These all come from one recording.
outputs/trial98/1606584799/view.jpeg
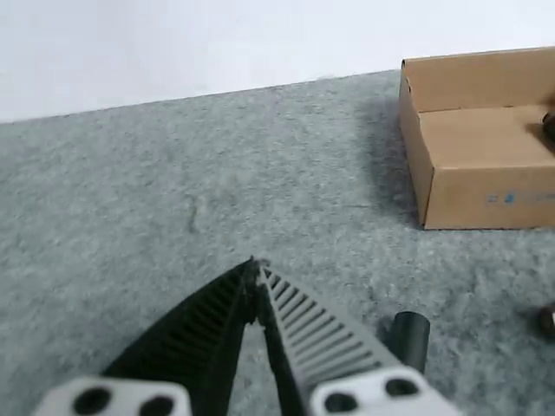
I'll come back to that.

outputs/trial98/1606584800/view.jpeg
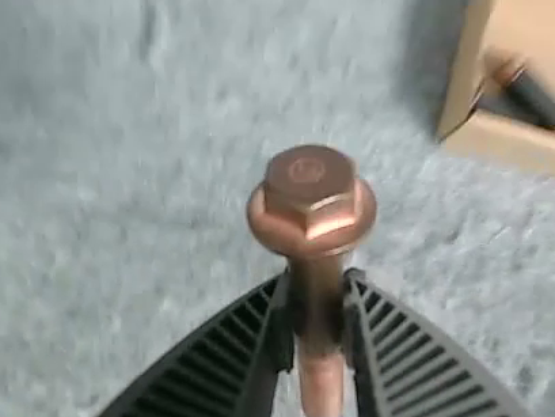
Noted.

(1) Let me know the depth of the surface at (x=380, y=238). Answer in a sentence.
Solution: Seen from the camera, the surface at (x=380, y=238) lies at a depth of 32.4 cm.
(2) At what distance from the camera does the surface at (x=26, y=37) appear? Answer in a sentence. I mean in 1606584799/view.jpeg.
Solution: The camera is separated from the surface at (x=26, y=37) by 40.2 cm.
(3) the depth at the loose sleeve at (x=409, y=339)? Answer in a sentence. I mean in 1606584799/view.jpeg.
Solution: From the look of it, the loose sleeve at (x=409, y=339) is 18.7 cm from the camera.
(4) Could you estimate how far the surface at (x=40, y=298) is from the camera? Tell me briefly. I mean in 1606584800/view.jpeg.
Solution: The depth of the surface at (x=40, y=298) is 32.3 cm.
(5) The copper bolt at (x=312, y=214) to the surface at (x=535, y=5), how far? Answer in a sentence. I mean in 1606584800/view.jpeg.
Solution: Measured point to point, the copper bolt at (x=312, y=214) and the surface at (x=535, y=5) are 30.0 cm apart.
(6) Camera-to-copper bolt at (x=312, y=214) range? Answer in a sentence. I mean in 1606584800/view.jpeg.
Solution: Looking through the camera, the copper bolt at (x=312, y=214) is about 10.0 cm away.
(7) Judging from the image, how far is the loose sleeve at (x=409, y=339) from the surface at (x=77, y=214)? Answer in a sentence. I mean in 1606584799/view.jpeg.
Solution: The 3D distance between the loose sleeve at (x=409, y=339) and the surface at (x=77, y=214) comes to 26.5 cm.
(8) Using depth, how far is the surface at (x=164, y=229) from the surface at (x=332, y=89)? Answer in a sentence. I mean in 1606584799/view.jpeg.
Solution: The segment joining the surface at (x=164, y=229) and the surface at (x=332, y=89) has a length of 23.6 cm.
